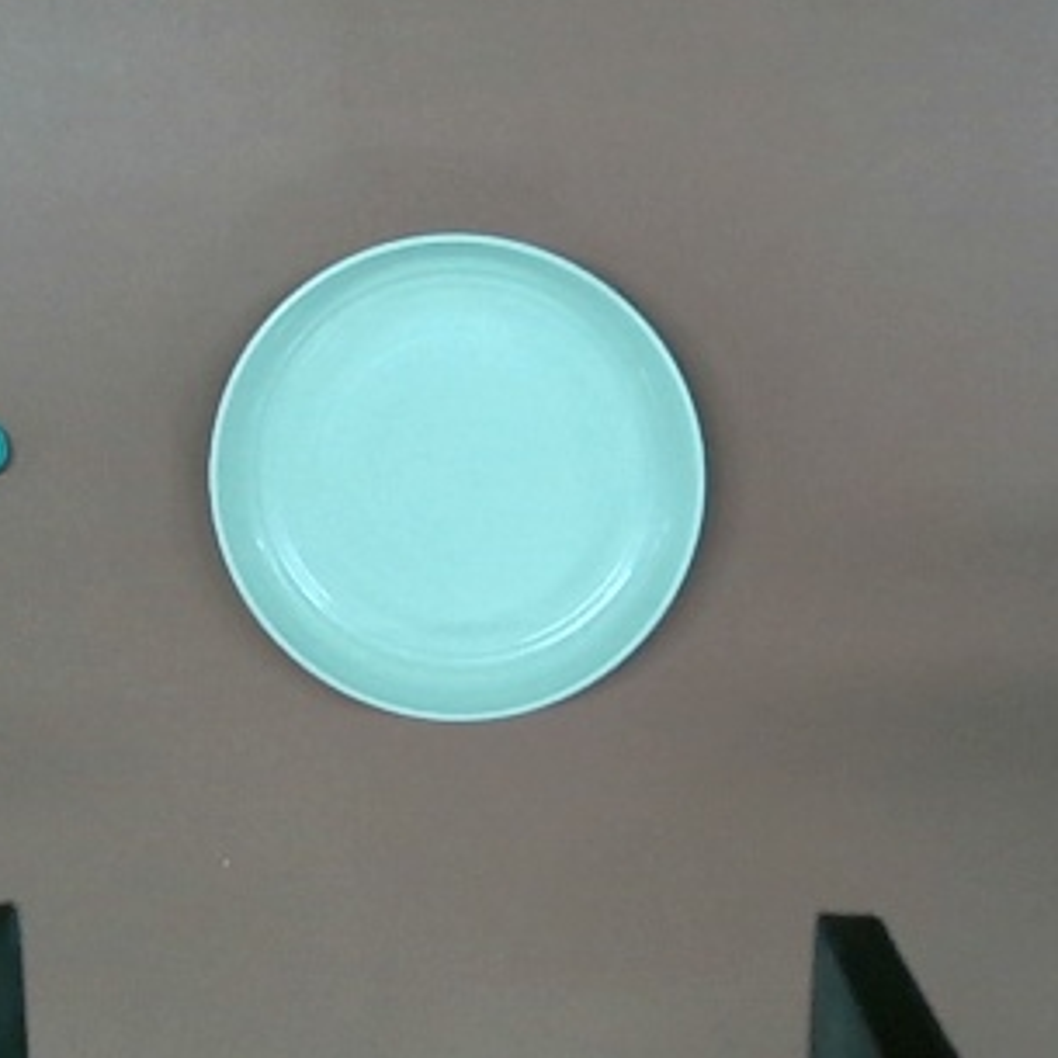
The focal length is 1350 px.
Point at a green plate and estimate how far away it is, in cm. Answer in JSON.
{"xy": [459, 480], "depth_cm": 55.9}
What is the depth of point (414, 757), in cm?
58.4
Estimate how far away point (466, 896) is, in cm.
59.4
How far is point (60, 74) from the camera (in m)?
0.542
